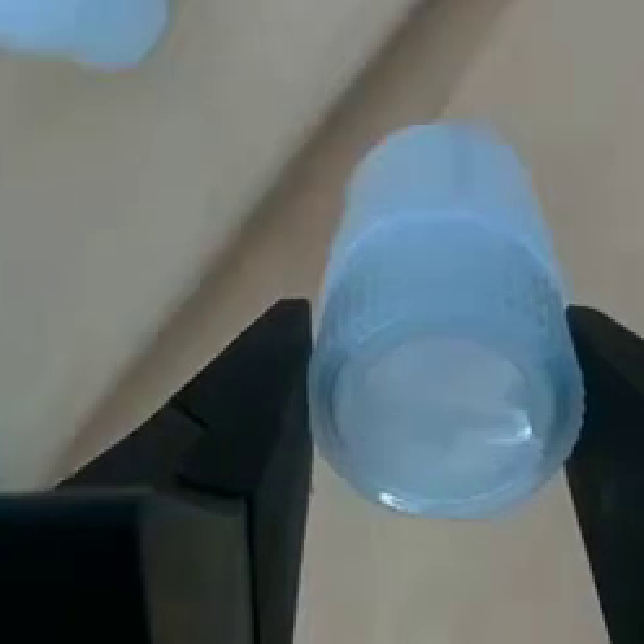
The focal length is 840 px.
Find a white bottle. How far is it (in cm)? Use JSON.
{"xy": [442, 325], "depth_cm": 8.1}
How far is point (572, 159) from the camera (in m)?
0.23
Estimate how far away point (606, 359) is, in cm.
8.6
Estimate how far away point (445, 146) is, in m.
0.13
